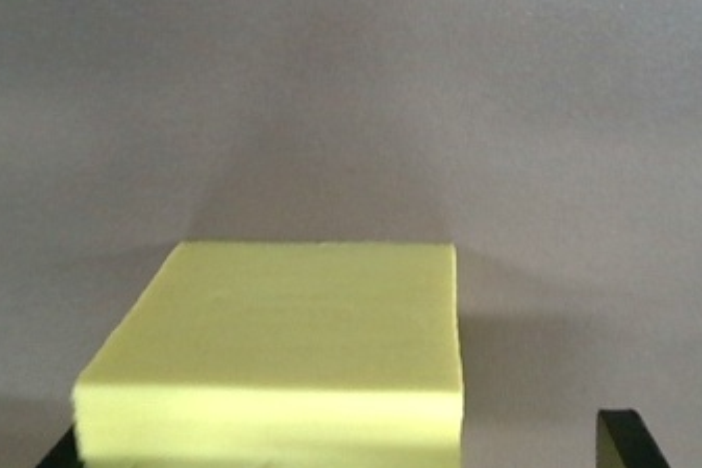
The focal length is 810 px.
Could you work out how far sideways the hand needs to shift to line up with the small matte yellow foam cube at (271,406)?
Something like 0.4 inches left.
